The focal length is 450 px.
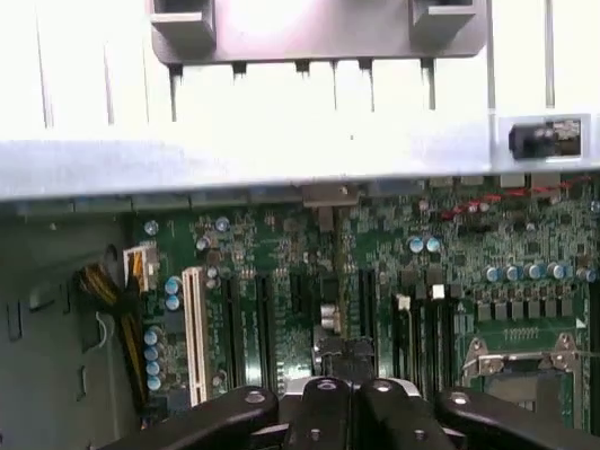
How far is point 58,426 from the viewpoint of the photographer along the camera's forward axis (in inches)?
7.60

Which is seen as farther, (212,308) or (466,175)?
(212,308)

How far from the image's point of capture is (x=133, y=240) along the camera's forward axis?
0.883 feet

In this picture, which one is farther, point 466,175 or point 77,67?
point 77,67

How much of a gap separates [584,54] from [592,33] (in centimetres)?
1.5

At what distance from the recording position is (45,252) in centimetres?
18.8

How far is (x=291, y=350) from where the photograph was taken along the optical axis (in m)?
0.27

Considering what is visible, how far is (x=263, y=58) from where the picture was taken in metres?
0.28

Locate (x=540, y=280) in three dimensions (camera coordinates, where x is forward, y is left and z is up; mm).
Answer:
(268, -150, -34)

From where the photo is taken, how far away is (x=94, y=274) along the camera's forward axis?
0.20 m

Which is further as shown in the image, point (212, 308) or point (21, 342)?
point (212, 308)

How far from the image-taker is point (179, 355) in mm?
272

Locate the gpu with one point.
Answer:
(328, 331)

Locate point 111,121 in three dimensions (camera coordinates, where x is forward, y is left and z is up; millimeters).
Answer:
(282, 118, 65)

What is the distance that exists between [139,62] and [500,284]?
0.866 feet

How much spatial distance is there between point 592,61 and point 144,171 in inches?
11.71

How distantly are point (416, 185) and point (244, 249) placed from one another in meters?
0.14

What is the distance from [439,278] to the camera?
264mm

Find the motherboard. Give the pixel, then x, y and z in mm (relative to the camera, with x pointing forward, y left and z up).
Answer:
(502,267), at (268, -125, -26)
